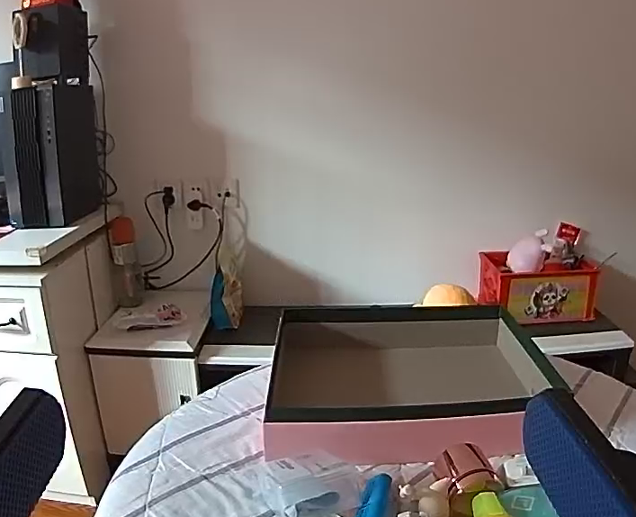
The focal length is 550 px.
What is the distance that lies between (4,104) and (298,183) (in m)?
0.859

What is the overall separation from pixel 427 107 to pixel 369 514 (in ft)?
4.570

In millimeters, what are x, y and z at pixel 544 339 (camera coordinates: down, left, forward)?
(223, -619, 1417)

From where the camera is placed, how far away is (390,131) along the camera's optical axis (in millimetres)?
1584

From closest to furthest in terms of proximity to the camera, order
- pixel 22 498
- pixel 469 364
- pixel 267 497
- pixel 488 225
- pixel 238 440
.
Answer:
pixel 22 498
pixel 267 497
pixel 238 440
pixel 469 364
pixel 488 225

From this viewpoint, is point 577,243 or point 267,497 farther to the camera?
point 577,243

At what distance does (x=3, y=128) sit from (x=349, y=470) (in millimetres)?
1269

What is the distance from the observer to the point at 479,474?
392 mm

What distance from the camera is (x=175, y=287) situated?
5.478 feet

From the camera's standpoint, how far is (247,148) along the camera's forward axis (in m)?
1.594

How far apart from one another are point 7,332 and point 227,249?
0.682 metres

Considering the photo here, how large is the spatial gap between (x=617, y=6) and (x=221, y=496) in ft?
5.912

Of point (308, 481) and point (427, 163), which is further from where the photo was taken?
point (427, 163)

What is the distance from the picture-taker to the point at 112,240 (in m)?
1.518

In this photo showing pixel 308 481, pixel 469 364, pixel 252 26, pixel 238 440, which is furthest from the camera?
pixel 252 26

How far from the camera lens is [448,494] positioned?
387 millimetres

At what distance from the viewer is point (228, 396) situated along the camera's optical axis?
58.4 centimetres

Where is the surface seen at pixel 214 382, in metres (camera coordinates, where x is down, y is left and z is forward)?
(0.320, 0.264, 1.390)

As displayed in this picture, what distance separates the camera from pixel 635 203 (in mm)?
1635

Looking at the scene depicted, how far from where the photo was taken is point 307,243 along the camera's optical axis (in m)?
1.665

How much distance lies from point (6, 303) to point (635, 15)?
2.018 m

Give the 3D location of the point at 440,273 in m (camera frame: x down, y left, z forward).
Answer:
(0.047, -0.378, 1.688)

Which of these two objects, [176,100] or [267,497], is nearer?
[267,497]
